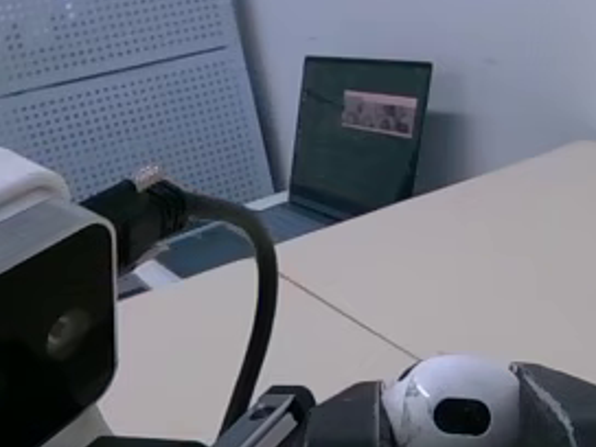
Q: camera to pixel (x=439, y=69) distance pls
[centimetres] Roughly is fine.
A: 102 centimetres
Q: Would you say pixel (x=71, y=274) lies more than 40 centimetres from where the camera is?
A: no
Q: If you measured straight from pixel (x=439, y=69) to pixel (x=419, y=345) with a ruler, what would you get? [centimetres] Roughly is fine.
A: 56 centimetres
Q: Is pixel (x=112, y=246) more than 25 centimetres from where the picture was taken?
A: no
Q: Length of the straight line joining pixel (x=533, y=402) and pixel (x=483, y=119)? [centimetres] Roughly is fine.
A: 92 centimetres
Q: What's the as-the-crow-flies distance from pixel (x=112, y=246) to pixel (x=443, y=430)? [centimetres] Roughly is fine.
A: 8 centimetres
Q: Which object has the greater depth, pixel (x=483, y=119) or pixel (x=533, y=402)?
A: pixel (x=483, y=119)
